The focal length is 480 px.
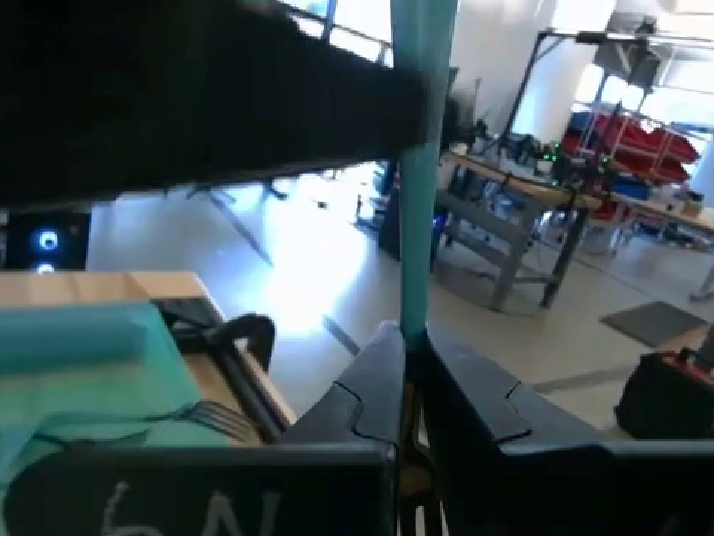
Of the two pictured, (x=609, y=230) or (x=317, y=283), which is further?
(x=609, y=230)

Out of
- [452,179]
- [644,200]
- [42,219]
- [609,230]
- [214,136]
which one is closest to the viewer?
[214,136]

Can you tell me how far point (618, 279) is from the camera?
460.6 cm

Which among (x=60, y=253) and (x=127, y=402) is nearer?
(x=127, y=402)

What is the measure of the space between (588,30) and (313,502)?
4660 mm

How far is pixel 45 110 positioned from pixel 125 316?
38.2 centimetres

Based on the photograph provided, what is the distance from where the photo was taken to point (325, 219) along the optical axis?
4307 millimetres

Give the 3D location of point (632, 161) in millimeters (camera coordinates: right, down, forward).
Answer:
(2698, -1039, 4608)

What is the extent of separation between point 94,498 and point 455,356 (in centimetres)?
6.3

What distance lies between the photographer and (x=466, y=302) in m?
3.182

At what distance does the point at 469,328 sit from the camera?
2837mm

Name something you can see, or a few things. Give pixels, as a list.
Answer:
- teal-handled fork (418, 164)

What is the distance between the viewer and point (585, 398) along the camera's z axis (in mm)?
2368

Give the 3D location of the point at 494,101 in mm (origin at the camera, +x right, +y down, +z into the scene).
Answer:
(1200, -1444, 4161)

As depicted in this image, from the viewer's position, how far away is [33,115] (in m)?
0.076

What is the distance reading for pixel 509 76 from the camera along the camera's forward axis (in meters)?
4.098

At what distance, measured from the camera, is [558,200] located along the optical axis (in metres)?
3.036
